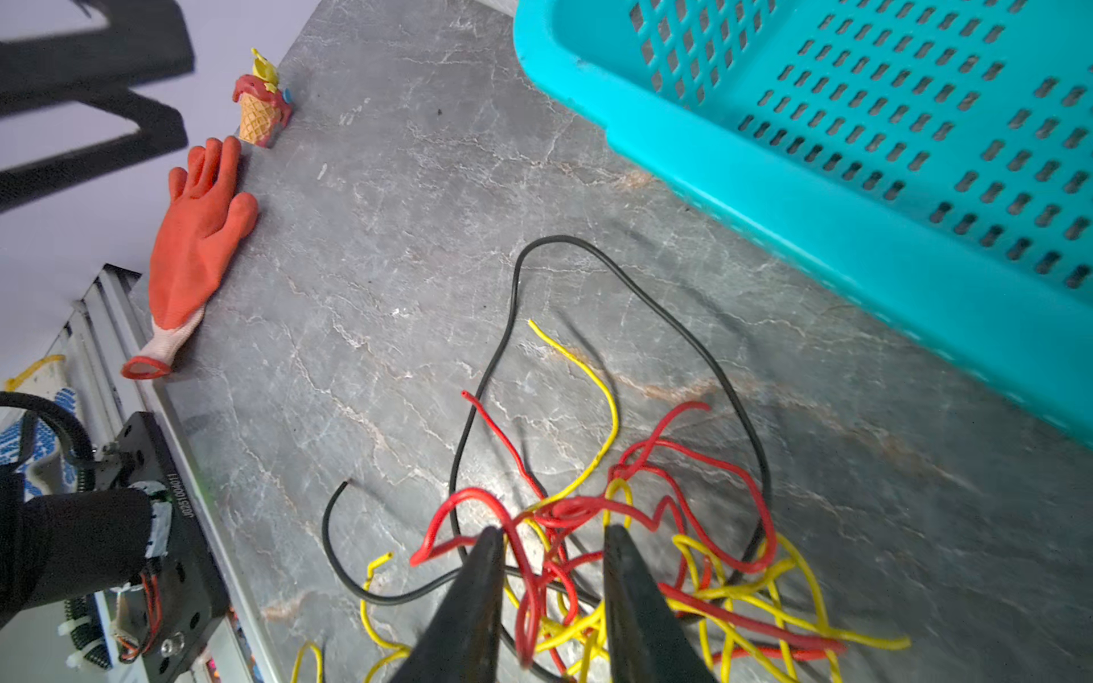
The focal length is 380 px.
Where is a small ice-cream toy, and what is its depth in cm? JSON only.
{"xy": [267, 110], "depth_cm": 34.7}
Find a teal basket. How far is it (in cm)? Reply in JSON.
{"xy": [874, 131], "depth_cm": 17.3}
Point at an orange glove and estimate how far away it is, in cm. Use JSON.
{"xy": [210, 217], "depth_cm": 34.8}
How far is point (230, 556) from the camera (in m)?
0.265
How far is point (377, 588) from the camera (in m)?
0.217
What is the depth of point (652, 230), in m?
0.205
